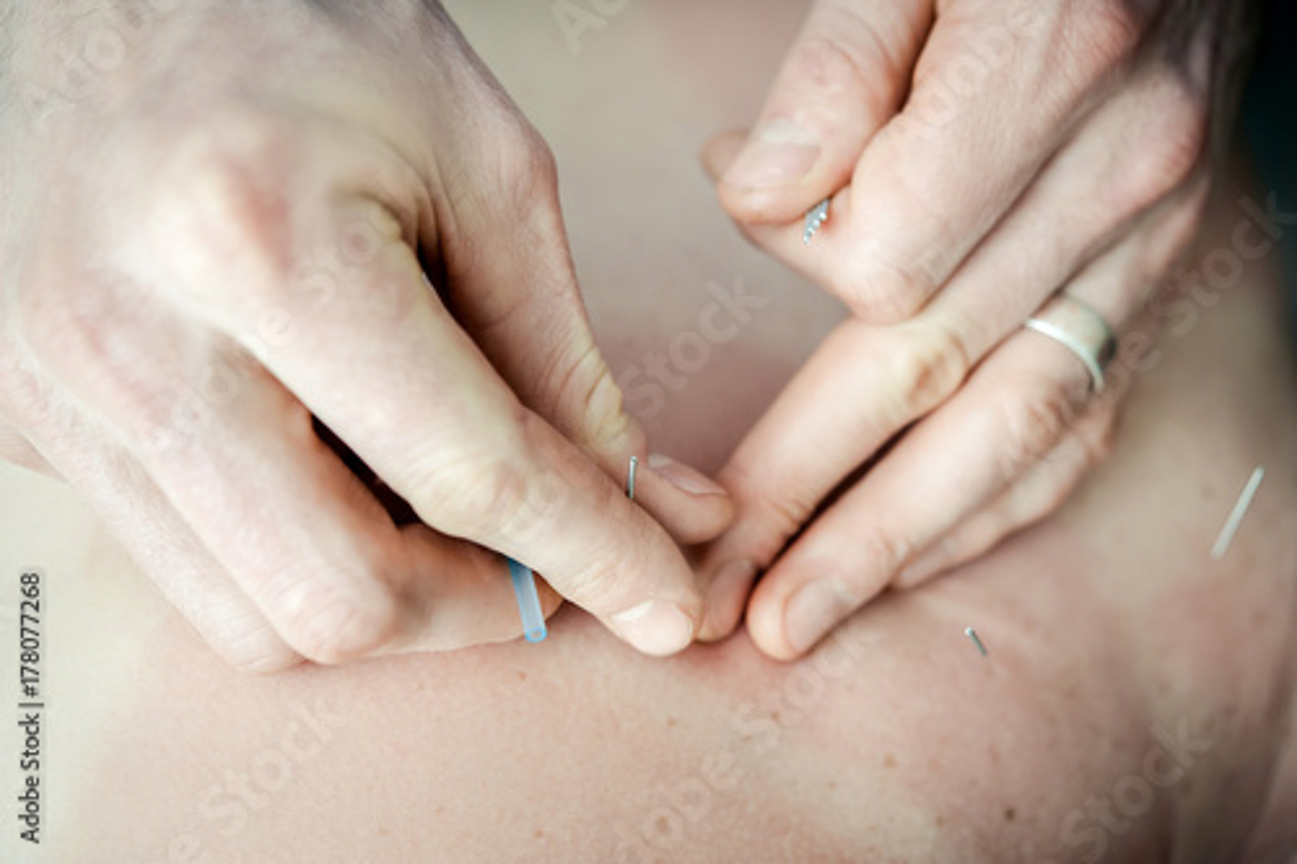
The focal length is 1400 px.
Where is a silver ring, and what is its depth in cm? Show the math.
Position in the image: (1077, 333)
Edge pixels: (1046, 304), (1108, 361)
Size in pixels = sqrt((1108 - 1046)**2 + (361 - 304)**2) = 84 px
Real size ~ 1.6 cm
Distance from the camera = focal length * real size / size in pixels = 1400 * 1.6 / 84 = 26.7 cm
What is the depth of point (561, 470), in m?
0.197
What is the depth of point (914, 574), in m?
0.255
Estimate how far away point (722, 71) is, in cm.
31.2
